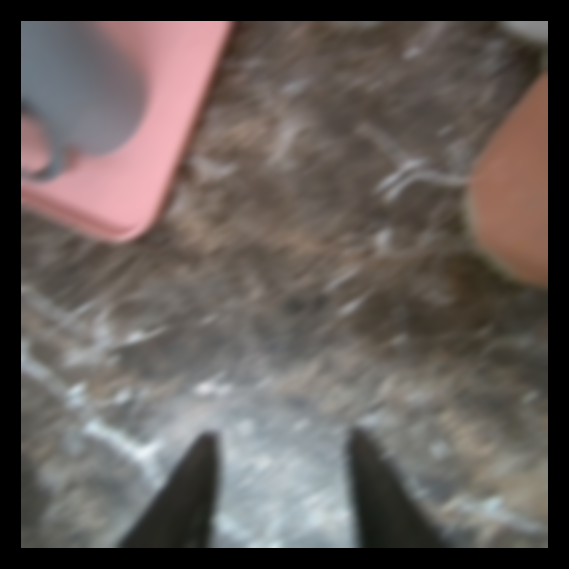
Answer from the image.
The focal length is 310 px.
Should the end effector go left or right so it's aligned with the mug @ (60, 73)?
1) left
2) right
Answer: 1
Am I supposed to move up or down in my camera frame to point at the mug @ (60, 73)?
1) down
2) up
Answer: 2
